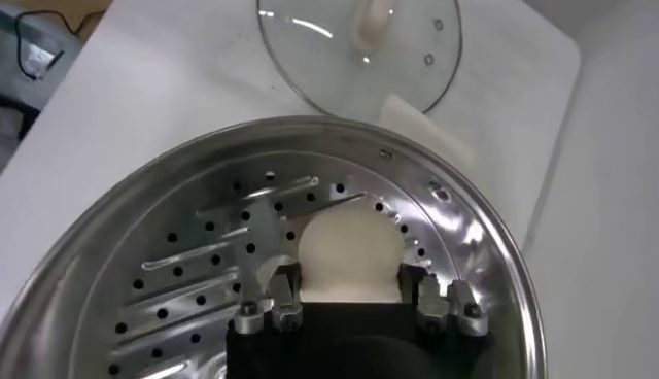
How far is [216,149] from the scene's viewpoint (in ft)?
0.731

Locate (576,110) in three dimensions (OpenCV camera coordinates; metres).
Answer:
(0.384, -0.131, 0.535)

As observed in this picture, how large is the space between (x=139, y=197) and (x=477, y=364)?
186mm

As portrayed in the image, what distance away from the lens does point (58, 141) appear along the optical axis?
0.340m

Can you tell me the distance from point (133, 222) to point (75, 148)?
0.712ft

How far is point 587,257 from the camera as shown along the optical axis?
0.413m

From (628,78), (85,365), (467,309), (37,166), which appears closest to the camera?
(467,309)

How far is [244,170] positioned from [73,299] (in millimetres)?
119

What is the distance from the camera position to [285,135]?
20.2cm

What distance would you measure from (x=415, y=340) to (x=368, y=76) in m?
0.364

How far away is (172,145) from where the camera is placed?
370 mm

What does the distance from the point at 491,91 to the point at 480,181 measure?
137 mm

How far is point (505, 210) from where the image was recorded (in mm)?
496

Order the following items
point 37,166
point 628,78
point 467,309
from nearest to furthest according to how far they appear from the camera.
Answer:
point 467,309 → point 37,166 → point 628,78

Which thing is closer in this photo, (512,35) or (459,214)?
(459,214)

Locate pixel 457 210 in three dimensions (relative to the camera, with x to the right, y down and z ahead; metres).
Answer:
(0.084, 0.012, 0.232)

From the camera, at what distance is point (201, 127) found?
14.99 inches

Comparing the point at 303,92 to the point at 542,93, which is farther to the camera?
the point at 542,93

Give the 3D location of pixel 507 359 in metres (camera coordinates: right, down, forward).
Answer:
(0.121, 0.116, 0.236)

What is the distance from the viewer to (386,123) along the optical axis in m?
0.234

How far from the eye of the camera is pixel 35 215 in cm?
33.0

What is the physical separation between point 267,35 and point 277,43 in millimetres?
15
